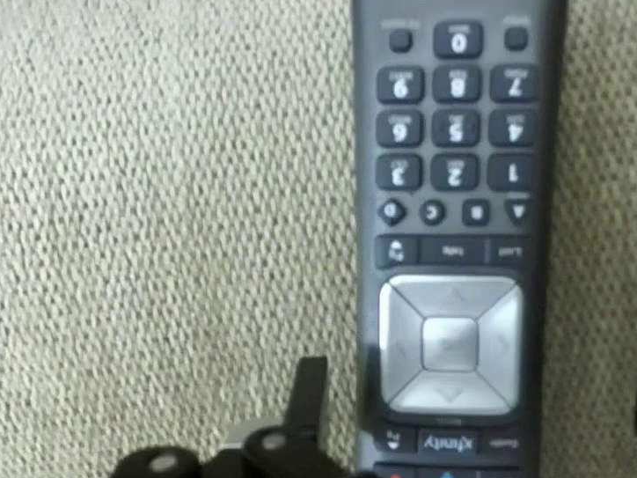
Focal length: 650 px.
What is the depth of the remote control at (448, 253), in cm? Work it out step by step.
True span ≈ 4.5 cm
Opposite edges: (357, 253), (548, 253)
Span in the image = 548 − 357 = 191 px
Distance = focal length × true span / span in the image = 650 × 4.5 / 191 = 15.3 cm
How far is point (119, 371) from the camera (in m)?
0.182
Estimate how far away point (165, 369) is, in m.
0.182
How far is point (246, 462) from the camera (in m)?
0.114
